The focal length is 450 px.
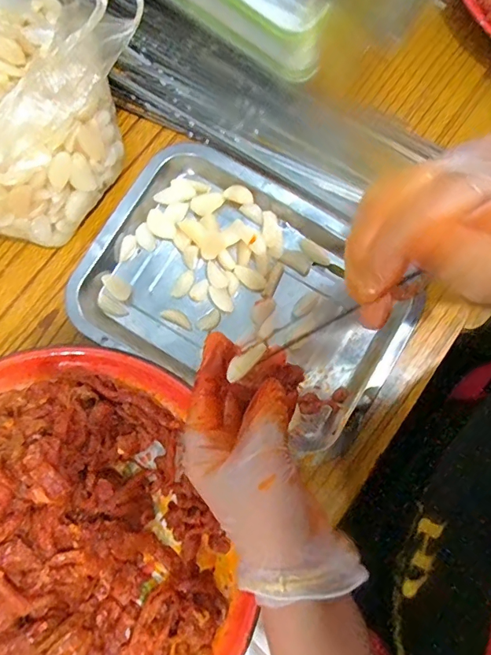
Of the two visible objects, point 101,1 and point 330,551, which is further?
point 101,1

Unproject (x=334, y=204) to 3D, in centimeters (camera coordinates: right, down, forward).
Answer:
(7.7, -10.7, 39.2)

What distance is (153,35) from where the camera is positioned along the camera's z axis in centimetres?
41.9

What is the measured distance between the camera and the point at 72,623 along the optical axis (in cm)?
30.3

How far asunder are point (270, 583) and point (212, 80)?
1.322ft

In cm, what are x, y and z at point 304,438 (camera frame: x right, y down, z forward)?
(4.6, 8.7, 35.0)

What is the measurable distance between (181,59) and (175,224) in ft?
0.546

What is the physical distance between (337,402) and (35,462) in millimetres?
225

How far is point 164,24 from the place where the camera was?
0.418 m

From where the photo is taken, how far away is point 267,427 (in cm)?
25.0

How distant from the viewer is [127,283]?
0.379 metres

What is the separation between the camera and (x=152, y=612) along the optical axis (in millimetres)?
330

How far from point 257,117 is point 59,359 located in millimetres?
272

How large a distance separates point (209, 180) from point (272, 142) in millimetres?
72

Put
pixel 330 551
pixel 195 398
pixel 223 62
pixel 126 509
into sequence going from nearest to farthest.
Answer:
pixel 330 551, pixel 195 398, pixel 126 509, pixel 223 62

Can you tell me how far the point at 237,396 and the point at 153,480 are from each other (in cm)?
11.8

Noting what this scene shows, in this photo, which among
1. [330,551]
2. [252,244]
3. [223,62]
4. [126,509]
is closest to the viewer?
[330,551]

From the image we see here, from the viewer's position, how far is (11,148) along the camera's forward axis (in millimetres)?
318

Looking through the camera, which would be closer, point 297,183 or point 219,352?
point 219,352

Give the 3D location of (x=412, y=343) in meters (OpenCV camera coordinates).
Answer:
(0.134, 0.013, 0.360)

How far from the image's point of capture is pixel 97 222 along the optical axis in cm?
39.3

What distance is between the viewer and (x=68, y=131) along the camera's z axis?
13.19 inches
